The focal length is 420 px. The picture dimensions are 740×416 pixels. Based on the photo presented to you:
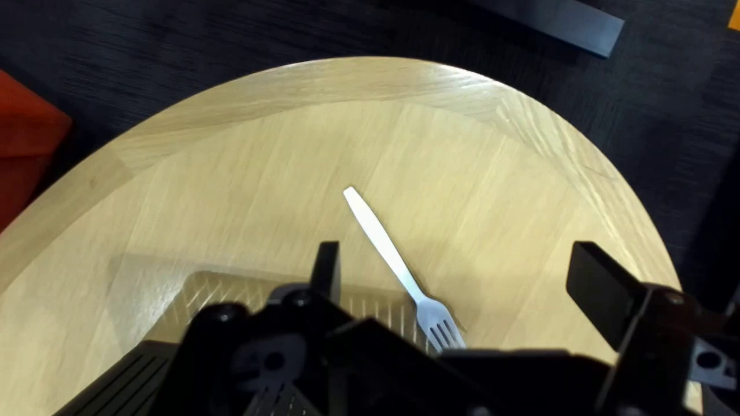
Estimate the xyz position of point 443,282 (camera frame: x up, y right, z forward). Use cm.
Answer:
(-5.9, 5.6, 34.0)

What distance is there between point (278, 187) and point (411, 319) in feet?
0.495

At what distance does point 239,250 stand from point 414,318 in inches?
5.93

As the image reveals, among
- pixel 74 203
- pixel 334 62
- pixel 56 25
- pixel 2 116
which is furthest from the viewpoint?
pixel 56 25

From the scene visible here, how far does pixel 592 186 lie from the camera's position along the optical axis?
1.060 ft

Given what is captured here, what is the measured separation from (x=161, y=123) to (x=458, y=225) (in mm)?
235

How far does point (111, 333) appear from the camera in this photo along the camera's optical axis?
34.3 cm

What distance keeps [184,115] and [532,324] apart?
12.54 inches

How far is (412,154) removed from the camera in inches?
12.46

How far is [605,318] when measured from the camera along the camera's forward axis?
13.4cm

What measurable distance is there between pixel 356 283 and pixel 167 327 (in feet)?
0.515

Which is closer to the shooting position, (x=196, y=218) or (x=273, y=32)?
(x=196, y=218)

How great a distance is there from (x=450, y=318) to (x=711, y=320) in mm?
241

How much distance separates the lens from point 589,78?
0.834 m

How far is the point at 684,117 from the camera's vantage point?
0.853 m

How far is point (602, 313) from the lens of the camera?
0.136 m

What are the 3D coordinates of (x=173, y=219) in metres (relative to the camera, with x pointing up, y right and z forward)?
(-0.008, -0.153, 0.325)

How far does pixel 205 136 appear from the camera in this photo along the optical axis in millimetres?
312

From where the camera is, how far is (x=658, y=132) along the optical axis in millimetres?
861

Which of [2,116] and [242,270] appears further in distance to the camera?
[2,116]

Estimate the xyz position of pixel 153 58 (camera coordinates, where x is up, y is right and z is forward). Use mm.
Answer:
(276, -402, 775)

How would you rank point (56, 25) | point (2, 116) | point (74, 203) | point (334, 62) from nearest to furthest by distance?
point (334, 62)
point (74, 203)
point (2, 116)
point (56, 25)

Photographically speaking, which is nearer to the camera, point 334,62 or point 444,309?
point 334,62
